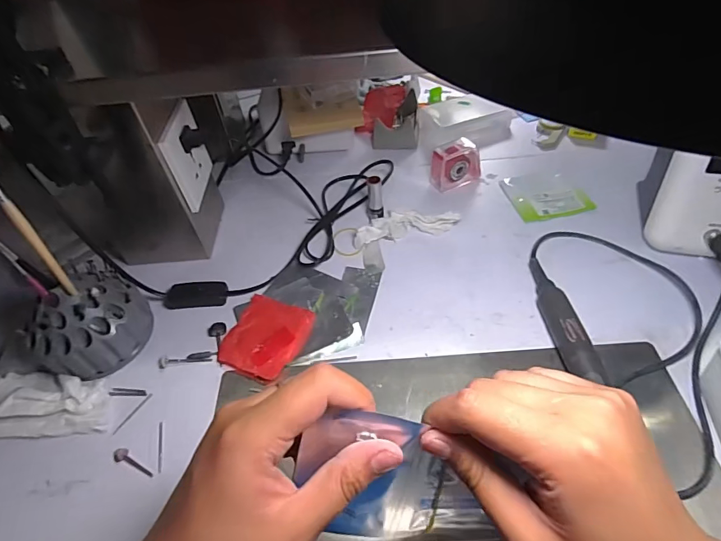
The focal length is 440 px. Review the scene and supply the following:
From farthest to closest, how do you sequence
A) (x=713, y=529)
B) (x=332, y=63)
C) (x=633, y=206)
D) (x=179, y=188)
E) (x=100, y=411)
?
(x=332, y=63)
(x=633, y=206)
(x=179, y=188)
(x=100, y=411)
(x=713, y=529)

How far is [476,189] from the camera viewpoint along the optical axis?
552 mm

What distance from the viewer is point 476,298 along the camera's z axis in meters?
0.446

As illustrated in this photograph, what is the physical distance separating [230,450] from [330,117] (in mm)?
538

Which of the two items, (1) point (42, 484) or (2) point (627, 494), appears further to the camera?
(1) point (42, 484)

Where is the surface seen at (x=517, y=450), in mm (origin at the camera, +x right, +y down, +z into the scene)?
(68, 78, 190)

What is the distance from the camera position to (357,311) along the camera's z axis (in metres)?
0.443

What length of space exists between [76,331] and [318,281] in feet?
0.743

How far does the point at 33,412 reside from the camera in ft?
1.279

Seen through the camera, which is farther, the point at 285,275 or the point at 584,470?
the point at 285,275

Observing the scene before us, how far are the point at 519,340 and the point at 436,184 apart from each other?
0.770ft

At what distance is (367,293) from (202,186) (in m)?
0.219

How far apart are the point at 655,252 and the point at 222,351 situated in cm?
46.1

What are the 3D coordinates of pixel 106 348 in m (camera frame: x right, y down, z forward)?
(-0.233, 0.072, 0.402)

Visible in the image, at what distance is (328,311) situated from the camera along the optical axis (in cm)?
44.2

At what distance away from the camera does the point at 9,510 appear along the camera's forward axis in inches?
13.55

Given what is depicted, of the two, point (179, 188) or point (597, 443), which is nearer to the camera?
point (597, 443)

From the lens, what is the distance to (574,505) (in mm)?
180

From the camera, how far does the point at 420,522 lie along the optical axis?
259 millimetres

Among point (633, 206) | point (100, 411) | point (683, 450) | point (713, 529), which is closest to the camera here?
point (713, 529)

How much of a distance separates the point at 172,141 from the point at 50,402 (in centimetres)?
26.7

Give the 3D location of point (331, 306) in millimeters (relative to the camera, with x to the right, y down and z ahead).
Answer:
(-29, 37, 446)

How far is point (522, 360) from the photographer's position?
0.398 metres
